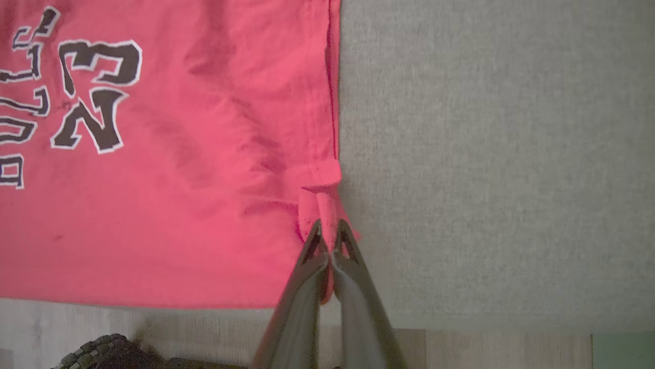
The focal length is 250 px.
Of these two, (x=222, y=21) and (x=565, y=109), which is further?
(x=222, y=21)

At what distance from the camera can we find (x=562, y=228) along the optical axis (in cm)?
15.0

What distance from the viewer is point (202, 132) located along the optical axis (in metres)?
0.172

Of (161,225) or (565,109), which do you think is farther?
(161,225)

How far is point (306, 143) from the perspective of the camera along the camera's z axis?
0.536ft

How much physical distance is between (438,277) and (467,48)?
0.144 metres

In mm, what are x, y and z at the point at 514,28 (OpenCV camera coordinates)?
(112, -107, 147)

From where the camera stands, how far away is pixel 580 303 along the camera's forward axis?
0.155m

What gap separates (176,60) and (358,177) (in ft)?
0.487

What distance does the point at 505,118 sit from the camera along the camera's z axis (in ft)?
0.489

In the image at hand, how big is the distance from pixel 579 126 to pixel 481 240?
0.088 metres

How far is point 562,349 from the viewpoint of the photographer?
19.97 inches

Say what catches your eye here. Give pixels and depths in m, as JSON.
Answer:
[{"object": "red cloth", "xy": [153, 180], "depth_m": 0.174}]

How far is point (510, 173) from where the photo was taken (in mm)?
151

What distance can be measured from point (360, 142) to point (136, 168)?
0.159 meters

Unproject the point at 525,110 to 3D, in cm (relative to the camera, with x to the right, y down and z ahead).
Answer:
(11.8, -5.7, 14.8)

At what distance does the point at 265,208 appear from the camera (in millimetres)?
158

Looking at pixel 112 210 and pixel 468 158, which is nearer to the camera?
pixel 468 158
